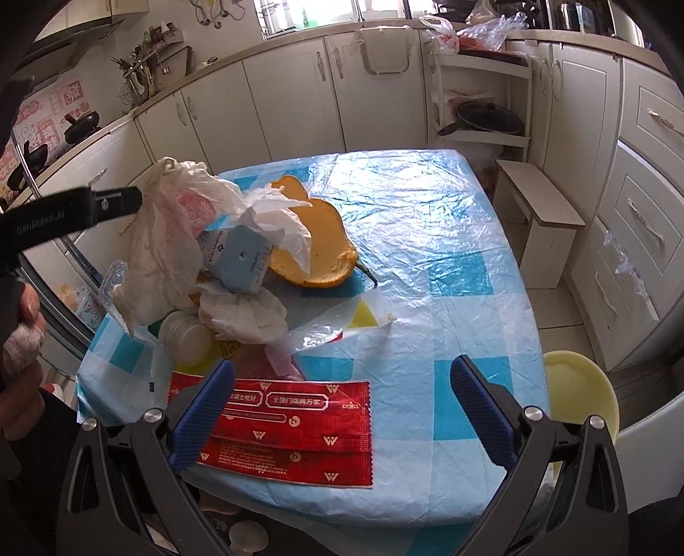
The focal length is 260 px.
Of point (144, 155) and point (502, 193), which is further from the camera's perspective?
point (144, 155)

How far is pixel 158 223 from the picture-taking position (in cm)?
16.4

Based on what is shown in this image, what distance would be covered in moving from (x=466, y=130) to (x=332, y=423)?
0.93 m

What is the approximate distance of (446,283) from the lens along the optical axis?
212 millimetres

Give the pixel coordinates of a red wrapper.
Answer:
[295, 427]

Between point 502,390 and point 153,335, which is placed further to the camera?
point 153,335

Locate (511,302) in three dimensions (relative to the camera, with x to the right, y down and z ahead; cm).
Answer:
(13.8, 1.2, 18.3)

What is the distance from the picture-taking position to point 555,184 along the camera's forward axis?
0.60 metres

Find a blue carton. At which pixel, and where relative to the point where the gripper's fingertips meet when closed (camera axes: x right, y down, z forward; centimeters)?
(240, 256), offset (-7.9, -6.0, 5.8)

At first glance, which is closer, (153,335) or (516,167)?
(153,335)

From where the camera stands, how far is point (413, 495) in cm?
10.8

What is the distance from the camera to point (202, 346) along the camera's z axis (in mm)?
184

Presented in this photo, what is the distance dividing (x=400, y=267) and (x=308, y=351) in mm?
111

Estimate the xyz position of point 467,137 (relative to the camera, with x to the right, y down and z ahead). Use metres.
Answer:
(0.425, -0.509, 0.721)

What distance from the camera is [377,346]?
185 mm

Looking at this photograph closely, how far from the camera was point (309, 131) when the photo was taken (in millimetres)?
1021

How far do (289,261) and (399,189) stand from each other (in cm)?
19.5

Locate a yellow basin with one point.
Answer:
[576, 393]

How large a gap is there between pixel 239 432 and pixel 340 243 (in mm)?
182

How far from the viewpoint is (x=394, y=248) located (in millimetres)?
253
